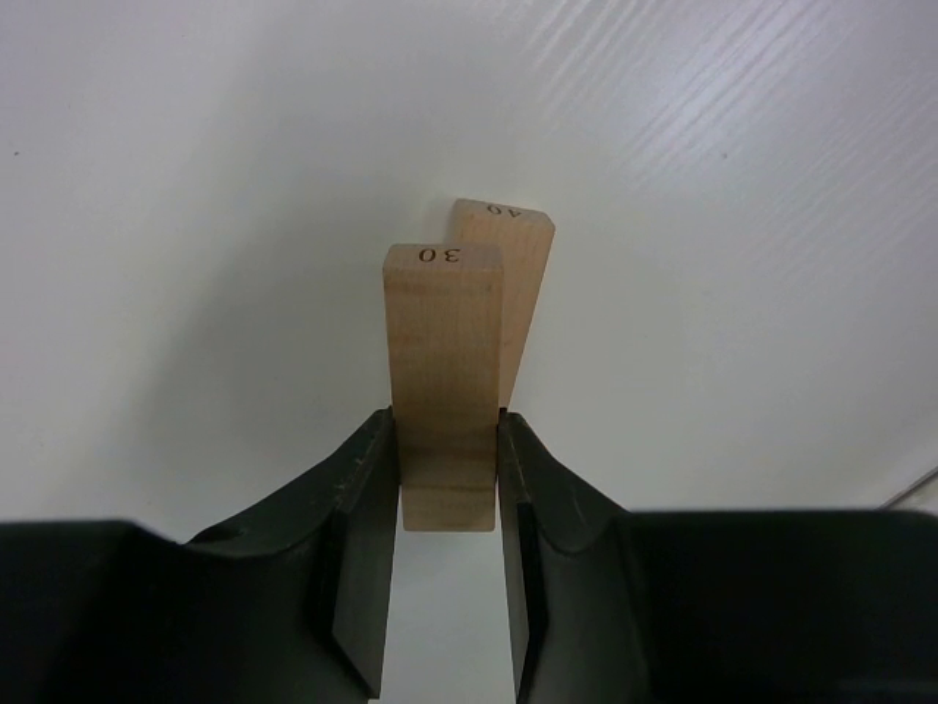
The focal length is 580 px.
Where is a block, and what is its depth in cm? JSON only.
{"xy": [444, 294], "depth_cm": 11.7}
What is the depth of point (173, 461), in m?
0.187
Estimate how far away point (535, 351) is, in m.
0.180
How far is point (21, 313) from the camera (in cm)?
15.8
